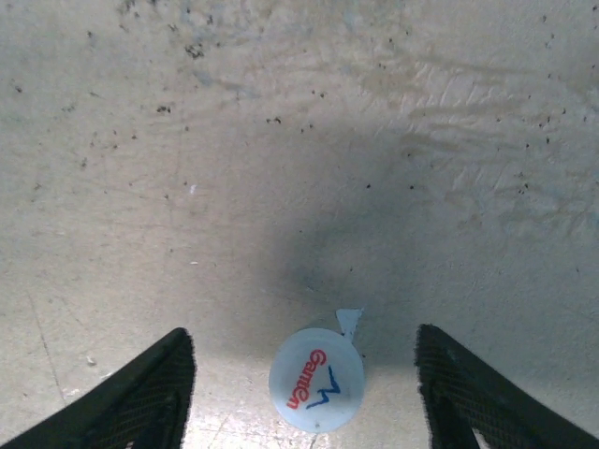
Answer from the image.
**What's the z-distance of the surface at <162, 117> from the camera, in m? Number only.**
0.142

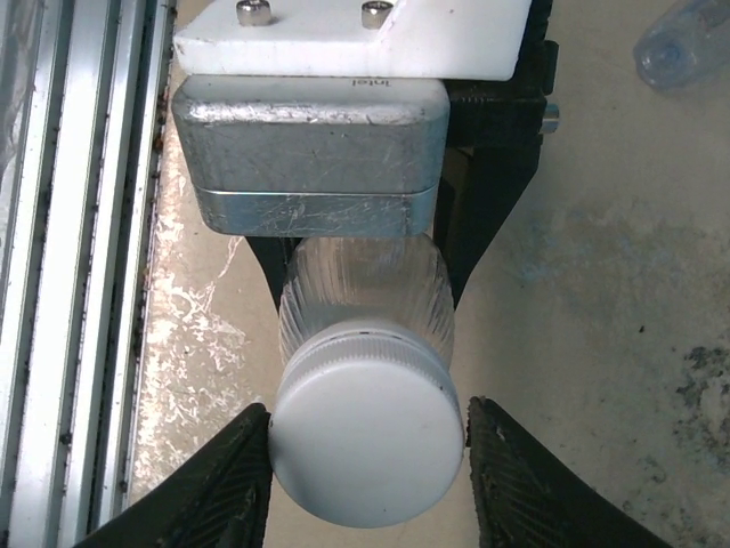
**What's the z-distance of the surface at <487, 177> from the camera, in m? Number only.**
0.132

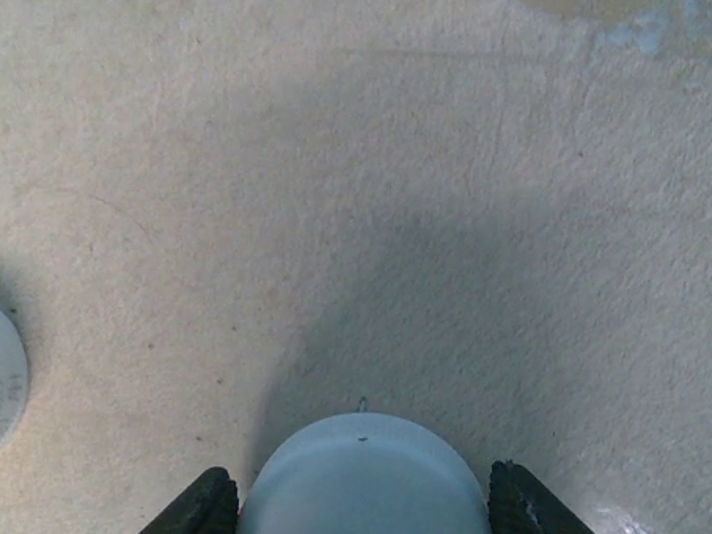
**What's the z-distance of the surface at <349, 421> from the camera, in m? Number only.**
0.096

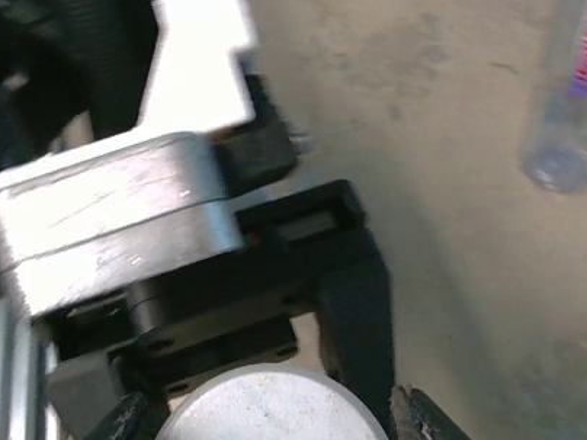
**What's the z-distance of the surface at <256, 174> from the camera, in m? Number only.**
0.108

